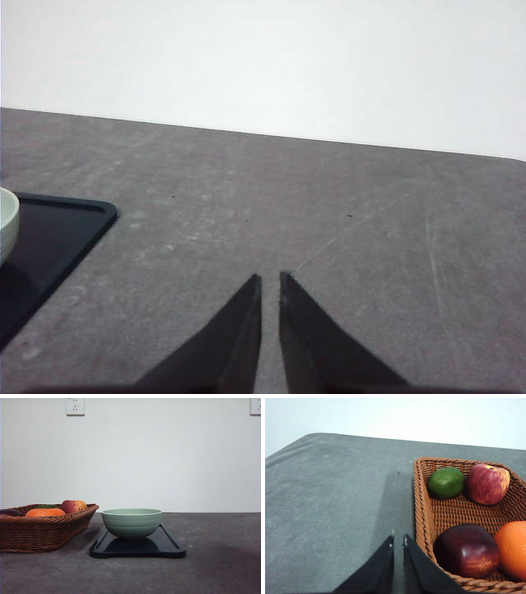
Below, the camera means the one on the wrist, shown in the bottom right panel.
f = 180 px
What depth would a depth sensor at the camera report for the dark green rounded fruit at (446, 482)? In inches, please. Leave out the unit. 13.0
In the actual world, the dark green rounded fruit at (446, 482) is how far from the dark red glossy fruit at (466, 550)? In inches, please. Leave out the unit. 6.4
So how far away from us is the dark red glossy fruit at (466, 550) in this picture? In inches, please. Leave out the unit. 7.4
How far would I have to move to get from the grey table at (334, 504) to the orange fruit at (513, 549) in a straight line? In inches, please. Leave out the unit. 11.3
Where along the depth axis is the red-yellow apple at (486, 483), counting from the camera? In inches, please. Leave out the unit. 12.5
Find the depth of the grey table at (334, 504). In inches, please. Leave out the unit. 13.6
Which is the far one, pixel (489, 575) or pixel (430, 419)? pixel (430, 419)
Which one is more in the foreground, pixel (379, 459) or the orange fruit at (513, 549)? orange fruit at (513, 549)
